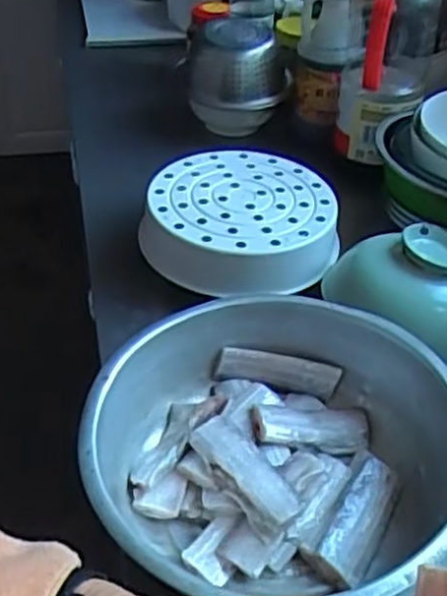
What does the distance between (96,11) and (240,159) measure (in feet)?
2.44

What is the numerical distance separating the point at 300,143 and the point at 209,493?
586 mm

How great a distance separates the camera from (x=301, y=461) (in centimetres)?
55.4

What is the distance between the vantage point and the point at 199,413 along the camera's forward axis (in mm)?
583

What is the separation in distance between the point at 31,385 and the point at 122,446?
5.893ft

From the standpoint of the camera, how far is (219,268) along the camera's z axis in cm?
70.9

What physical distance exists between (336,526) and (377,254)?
281mm

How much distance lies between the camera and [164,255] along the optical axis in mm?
736

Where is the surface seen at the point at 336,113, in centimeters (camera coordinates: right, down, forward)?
(14.8, -24.1, 95.0)

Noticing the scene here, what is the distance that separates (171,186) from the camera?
0.77 m

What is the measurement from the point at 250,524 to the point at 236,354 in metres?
0.15

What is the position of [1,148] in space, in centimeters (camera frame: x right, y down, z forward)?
(-65.5, -44.3, 216.1)

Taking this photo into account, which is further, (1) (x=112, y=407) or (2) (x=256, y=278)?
(2) (x=256, y=278)

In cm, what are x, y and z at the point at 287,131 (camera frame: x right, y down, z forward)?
(8.9, -23.0, 100.3)

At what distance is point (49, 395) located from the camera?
7.460 ft

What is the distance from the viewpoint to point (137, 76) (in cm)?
111.3

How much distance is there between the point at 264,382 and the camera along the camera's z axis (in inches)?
24.66

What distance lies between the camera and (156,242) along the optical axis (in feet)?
2.45

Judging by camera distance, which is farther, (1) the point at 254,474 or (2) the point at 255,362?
(2) the point at 255,362

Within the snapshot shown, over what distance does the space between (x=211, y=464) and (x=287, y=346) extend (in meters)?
0.13

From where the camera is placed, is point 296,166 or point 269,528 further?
point 296,166

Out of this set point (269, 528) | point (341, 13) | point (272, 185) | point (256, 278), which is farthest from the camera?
point (341, 13)

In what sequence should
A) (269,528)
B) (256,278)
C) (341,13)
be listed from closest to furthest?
(269,528), (256,278), (341,13)
